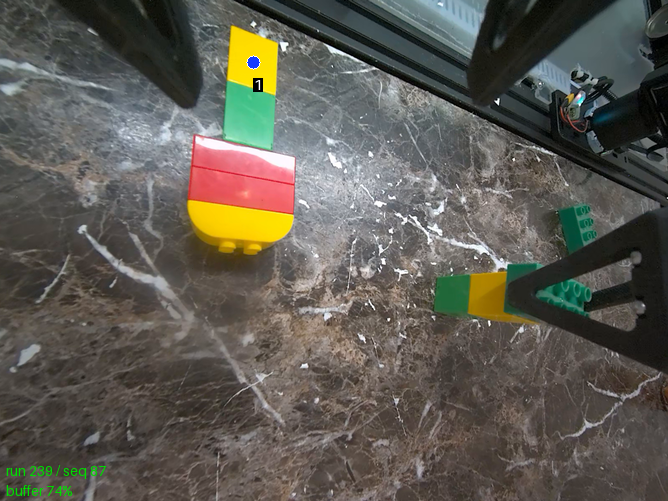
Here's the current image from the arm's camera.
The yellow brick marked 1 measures 32 mm across.
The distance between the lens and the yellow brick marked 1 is 190 mm.
